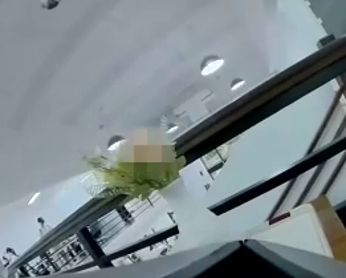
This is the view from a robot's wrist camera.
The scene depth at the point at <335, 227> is 0.28 m.
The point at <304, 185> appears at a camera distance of 1.76 m.
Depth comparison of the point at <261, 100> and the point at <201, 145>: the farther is the point at <201, 145>.
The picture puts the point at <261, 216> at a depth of 1.89 m.
